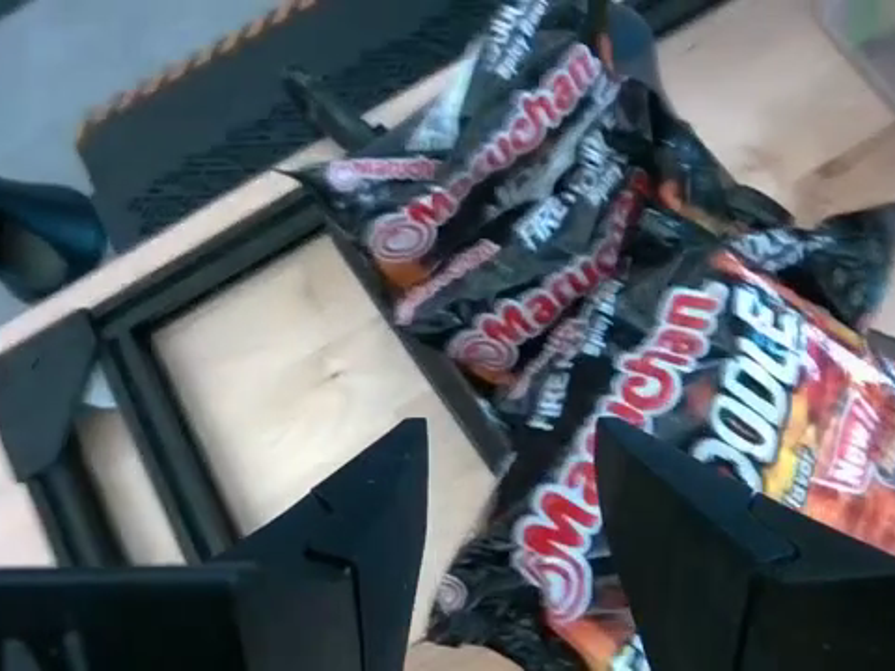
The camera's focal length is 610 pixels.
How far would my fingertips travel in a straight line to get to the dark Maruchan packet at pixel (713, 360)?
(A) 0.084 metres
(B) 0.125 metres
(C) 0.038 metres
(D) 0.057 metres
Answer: (A)
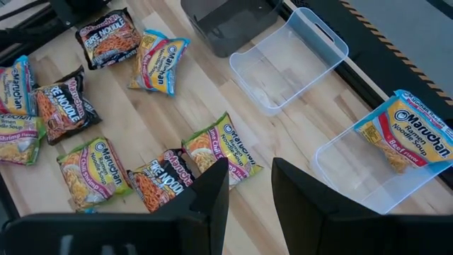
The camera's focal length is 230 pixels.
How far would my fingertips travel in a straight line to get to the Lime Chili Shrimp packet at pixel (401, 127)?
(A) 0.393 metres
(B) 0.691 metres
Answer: (A)
